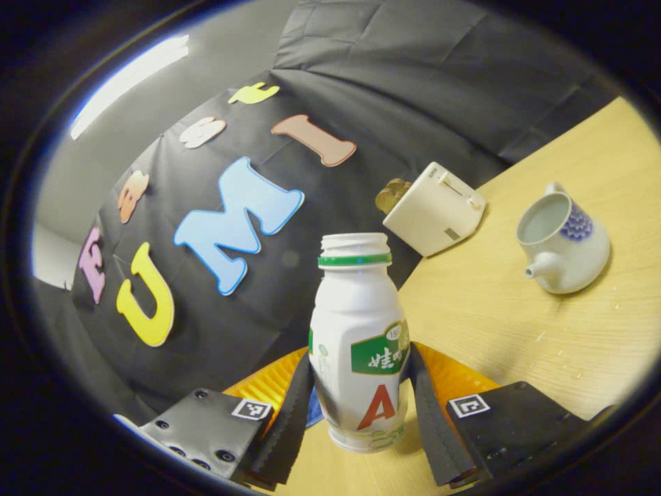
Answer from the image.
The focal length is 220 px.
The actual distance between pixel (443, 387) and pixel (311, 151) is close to 31 inches.
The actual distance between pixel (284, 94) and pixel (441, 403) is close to 49 inches.
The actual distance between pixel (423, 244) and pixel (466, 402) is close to 21 inches.
